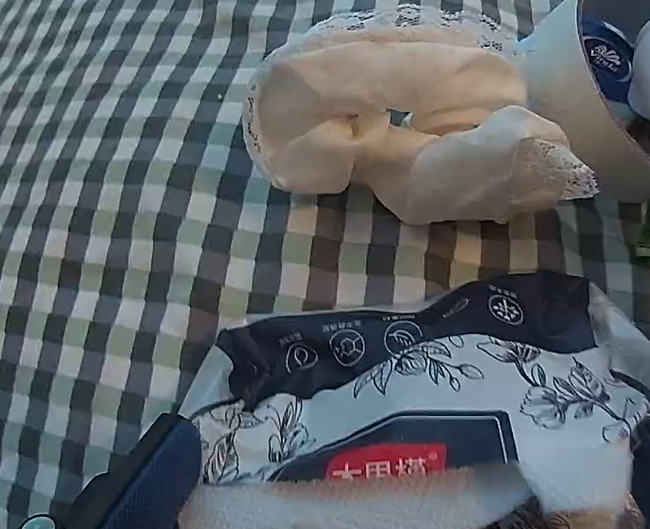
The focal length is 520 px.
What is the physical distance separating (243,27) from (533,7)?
0.132 meters

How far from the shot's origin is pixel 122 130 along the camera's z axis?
19.0cm

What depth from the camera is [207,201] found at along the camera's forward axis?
0.174 m

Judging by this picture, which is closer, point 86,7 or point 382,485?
point 382,485

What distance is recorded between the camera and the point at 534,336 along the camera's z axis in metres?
0.113

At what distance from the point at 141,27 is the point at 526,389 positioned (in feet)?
0.735

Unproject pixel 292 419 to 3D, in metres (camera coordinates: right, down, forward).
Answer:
(-0.008, 0.035, 0.112)

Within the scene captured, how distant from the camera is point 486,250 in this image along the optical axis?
158 millimetres

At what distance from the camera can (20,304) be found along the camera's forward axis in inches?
6.57

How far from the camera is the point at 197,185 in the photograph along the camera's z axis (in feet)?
0.580

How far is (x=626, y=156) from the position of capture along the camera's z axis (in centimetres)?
13.1

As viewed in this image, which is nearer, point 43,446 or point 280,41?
point 43,446

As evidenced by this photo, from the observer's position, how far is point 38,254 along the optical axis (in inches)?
6.83

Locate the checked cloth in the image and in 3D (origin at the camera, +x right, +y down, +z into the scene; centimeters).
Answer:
(13, 137), at (-14.4, -5.7, 19.9)

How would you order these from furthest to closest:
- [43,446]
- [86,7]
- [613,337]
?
[86,7], [43,446], [613,337]

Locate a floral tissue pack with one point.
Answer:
(423, 447)

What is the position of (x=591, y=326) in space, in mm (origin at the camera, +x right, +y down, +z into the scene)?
(65, 15, 115)

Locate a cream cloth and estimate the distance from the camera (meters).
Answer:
(398, 137), 0.140 meters

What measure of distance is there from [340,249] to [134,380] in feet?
0.254

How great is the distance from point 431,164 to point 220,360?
7.7 cm

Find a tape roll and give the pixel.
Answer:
(599, 70)
